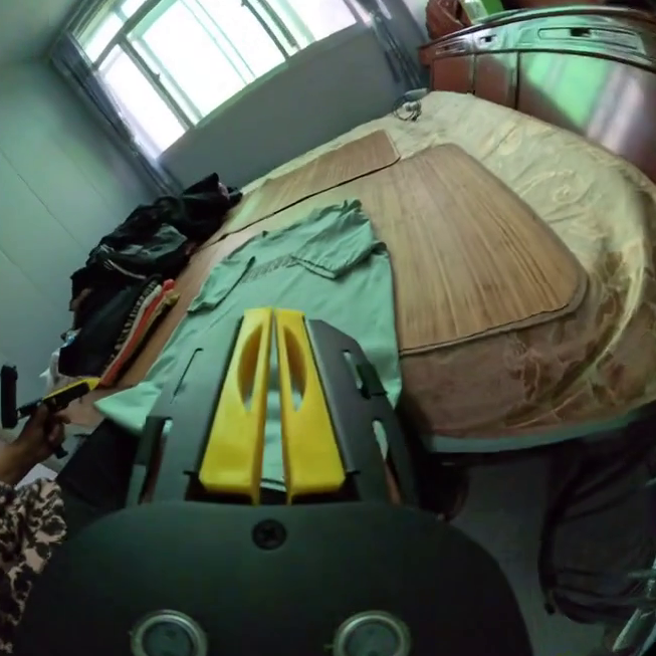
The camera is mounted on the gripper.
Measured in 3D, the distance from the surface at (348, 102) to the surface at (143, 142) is 7.0 ft.
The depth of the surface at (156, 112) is 6.5 ft.
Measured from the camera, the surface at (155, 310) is 2.7 ft away.
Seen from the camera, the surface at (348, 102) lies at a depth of 6.0 ft.
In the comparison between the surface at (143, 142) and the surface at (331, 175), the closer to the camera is the surface at (331, 175).
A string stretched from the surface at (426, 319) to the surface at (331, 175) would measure 2.9 ft.
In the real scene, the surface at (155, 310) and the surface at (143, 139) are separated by 8.9 ft, point to point.
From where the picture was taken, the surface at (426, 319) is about 1.2 ft away.
